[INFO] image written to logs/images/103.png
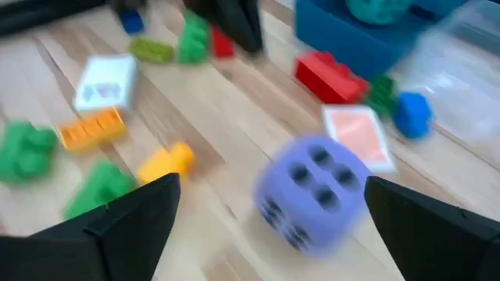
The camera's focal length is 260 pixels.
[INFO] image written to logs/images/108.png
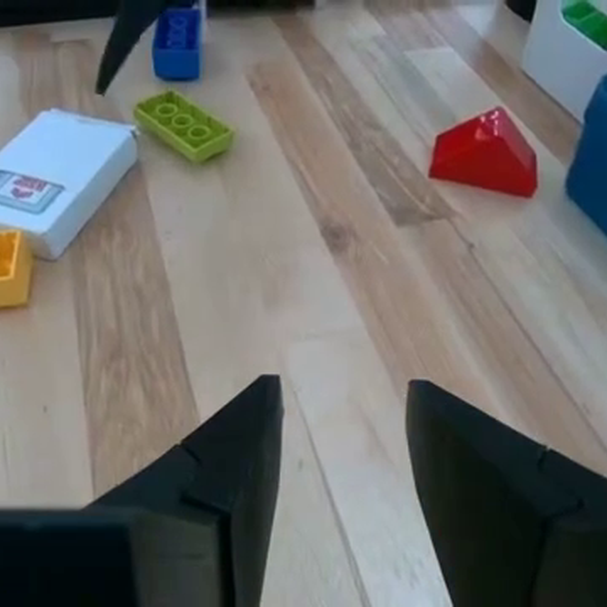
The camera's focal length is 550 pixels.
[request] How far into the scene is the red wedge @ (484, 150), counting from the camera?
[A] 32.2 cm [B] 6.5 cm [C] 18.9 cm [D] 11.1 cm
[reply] [A] 32.2 cm
